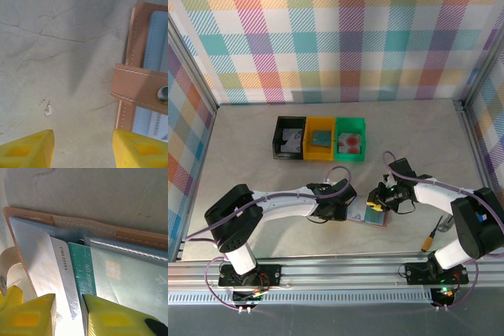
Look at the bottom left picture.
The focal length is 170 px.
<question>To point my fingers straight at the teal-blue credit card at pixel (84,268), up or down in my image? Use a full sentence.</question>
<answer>In the wrist camera frame, the gripper points at the teal-blue credit card at pixel (84,268) by going up.</answer>
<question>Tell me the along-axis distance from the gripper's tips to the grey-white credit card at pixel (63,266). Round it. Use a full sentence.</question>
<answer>To be level with the grey-white credit card at pixel (63,266), the gripper must still advance 2 cm.</answer>
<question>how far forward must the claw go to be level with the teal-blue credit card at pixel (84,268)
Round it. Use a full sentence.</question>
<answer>Looking down the gripper's axis, the fingertips are behind the teal-blue credit card at pixel (84,268) by 1 cm.</answer>
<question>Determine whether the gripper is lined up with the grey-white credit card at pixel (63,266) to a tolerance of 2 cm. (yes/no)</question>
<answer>yes</answer>
